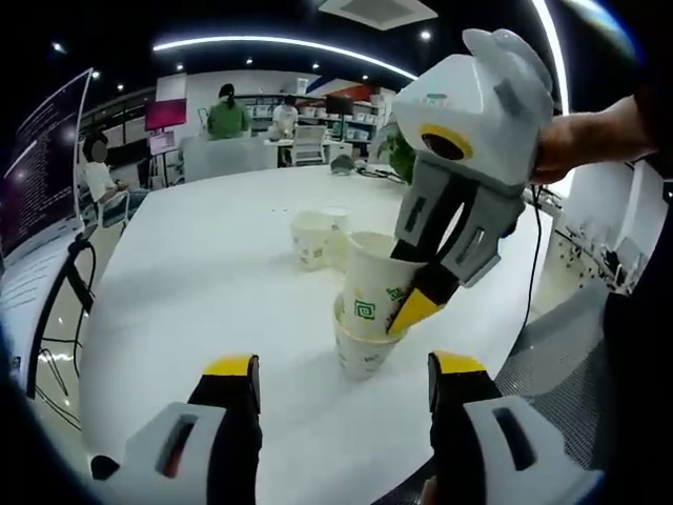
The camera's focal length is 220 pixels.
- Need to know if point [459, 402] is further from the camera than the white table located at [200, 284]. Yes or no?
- No
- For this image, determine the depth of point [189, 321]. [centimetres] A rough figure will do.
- Looks like 25 cm.
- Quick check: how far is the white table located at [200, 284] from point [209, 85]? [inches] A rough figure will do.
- They're about 196 in apart.
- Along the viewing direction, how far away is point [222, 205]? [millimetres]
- Roughly 618 mm from the viewpoint.
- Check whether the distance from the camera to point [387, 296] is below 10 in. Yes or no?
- Yes
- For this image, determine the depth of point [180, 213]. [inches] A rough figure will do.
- 22 in from the camera.
